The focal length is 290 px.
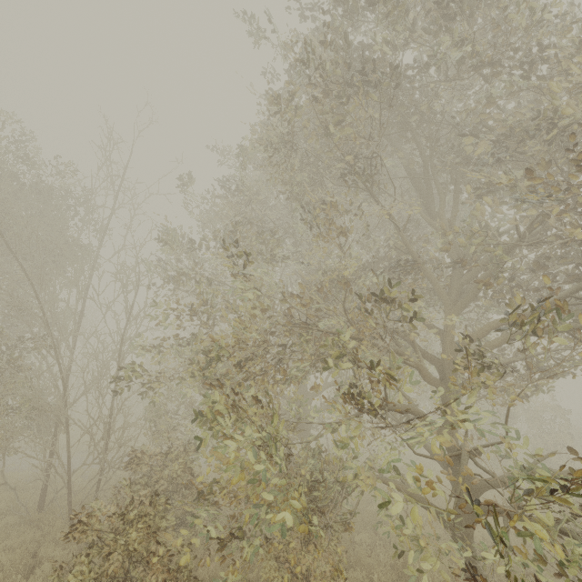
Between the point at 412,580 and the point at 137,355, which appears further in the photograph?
the point at 137,355

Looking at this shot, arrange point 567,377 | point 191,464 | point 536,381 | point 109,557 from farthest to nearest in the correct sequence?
point 567,377
point 191,464
point 109,557
point 536,381

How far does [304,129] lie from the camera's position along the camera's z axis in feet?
21.1

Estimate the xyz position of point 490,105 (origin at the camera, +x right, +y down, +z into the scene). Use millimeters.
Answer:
(3853, -3572, 5617)

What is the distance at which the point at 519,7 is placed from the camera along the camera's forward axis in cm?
454

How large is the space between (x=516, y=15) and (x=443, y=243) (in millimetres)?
4156

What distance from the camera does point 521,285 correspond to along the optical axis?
6699 mm

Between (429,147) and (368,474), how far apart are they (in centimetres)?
755

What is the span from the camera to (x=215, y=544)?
8383 mm

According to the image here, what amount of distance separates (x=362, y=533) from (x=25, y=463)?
15905 mm

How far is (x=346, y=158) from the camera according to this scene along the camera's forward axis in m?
6.21

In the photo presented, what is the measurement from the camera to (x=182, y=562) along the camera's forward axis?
413cm

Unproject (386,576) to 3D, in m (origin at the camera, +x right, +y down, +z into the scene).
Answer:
(2.25, 6.76, 6.90)

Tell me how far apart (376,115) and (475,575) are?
27.5 ft

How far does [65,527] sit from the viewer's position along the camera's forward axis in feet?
25.3

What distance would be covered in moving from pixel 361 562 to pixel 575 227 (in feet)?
29.2

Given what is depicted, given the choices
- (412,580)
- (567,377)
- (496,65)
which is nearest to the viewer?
(412,580)

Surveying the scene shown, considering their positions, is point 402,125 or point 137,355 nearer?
point 402,125

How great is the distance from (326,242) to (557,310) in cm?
364

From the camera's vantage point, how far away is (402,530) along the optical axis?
4.95 meters

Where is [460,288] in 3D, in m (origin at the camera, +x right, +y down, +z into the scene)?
(4.16, -0.06, 7.13)

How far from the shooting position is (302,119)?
8.38m

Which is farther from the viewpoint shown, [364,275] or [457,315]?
[364,275]
